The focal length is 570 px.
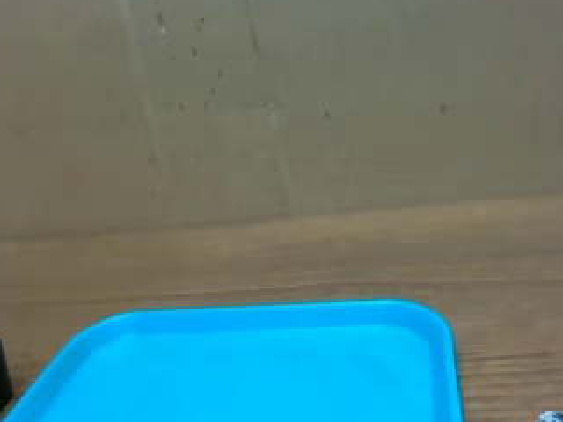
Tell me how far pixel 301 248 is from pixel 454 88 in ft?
0.70

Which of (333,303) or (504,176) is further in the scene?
(504,176)

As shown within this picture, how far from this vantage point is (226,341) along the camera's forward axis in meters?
0.44

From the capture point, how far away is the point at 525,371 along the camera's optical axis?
0.35 meters

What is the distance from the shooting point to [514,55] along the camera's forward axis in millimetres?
535

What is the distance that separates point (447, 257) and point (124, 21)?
408mm

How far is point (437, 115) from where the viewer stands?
0.57m

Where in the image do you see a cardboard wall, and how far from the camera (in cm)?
(261, 78), 59.6 cm

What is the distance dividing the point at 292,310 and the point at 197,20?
324mm

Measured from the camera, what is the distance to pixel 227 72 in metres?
0.60

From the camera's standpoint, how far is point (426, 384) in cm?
35.5

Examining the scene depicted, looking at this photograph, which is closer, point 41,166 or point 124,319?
point 124,319

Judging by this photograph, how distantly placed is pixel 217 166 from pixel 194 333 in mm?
242

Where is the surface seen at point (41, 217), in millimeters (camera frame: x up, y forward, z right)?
(-8, 733, -315)

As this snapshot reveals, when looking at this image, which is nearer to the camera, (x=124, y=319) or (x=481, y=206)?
(x=124, y=319)

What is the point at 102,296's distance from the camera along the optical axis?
1.819 ft

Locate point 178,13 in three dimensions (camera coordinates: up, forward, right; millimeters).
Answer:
(203, 588, -106)

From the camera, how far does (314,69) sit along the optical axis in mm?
581
